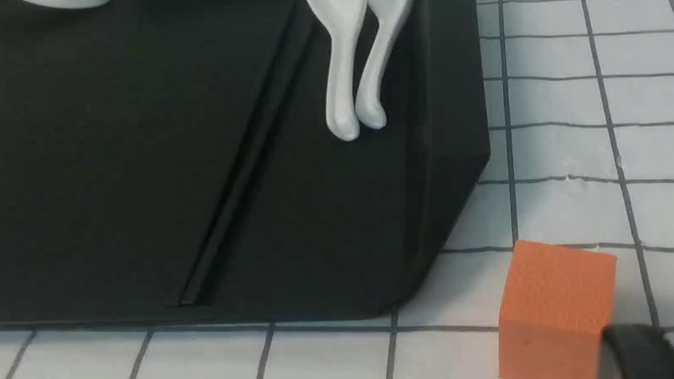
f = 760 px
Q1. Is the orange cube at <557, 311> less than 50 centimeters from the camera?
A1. Yep.

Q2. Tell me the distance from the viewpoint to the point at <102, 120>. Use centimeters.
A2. 41.1

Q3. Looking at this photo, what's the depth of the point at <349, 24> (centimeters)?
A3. 43.2

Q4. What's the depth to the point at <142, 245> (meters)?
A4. 0.338

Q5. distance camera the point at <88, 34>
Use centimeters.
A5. 47.9

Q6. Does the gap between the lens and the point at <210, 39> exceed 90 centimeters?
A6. Nope.

